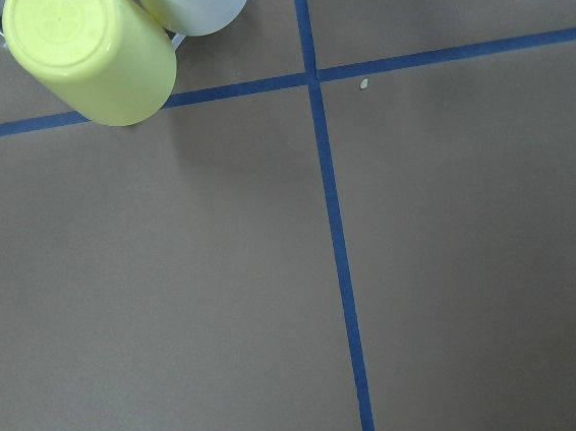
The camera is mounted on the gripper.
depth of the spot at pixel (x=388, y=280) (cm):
37.9
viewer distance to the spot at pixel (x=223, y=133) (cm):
37.4
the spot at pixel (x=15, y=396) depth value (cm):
38.1
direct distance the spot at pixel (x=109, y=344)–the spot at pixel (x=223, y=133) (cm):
19.3
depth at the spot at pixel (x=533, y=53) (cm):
37.3
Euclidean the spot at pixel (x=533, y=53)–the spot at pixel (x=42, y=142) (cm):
39.3
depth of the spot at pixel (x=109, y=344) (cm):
38.0
